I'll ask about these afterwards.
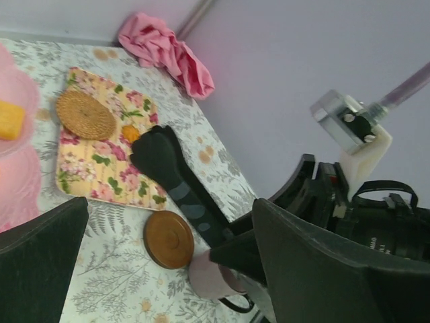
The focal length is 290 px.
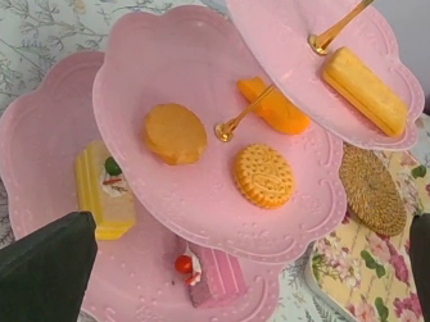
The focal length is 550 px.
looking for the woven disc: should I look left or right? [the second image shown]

right

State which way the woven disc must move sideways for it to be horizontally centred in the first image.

right

